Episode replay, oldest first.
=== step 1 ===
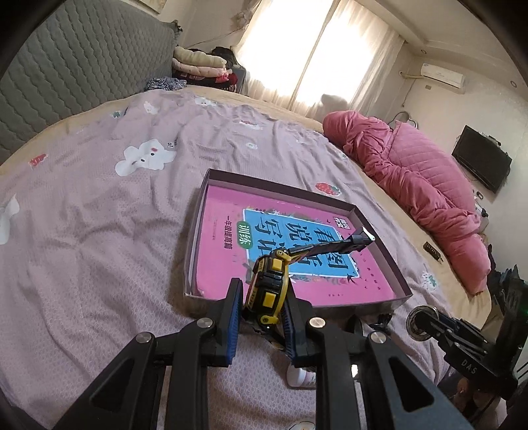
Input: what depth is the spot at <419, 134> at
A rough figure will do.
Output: 77 centimetres
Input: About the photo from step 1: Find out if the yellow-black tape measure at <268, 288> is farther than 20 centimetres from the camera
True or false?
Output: false
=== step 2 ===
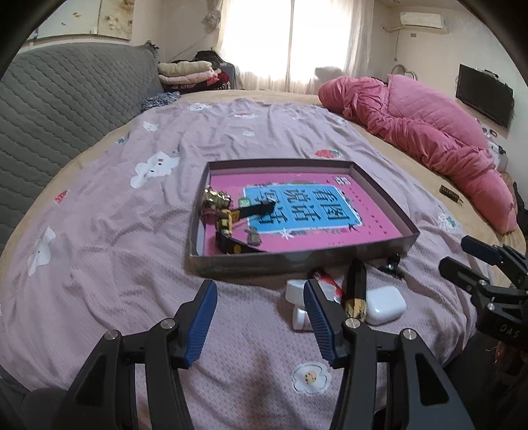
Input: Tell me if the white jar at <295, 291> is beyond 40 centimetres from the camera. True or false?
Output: false
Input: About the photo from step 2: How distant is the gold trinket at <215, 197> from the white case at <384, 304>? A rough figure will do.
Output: 24 centimetres
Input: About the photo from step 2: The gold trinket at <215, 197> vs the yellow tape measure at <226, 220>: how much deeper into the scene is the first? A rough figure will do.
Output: 4 centimetres
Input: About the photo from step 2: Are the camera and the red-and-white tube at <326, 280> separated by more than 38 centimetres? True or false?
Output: false
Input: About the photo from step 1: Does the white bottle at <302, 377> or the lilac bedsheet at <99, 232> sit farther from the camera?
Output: the lilac bedsheet
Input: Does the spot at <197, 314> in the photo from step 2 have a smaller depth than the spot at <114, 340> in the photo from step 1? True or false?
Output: true
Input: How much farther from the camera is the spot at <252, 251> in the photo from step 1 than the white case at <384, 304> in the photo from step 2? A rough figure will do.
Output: 6 centimetres
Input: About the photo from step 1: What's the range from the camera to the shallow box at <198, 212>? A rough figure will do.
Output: 22 centimetres
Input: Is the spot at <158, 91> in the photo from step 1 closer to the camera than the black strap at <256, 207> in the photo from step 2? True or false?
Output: false
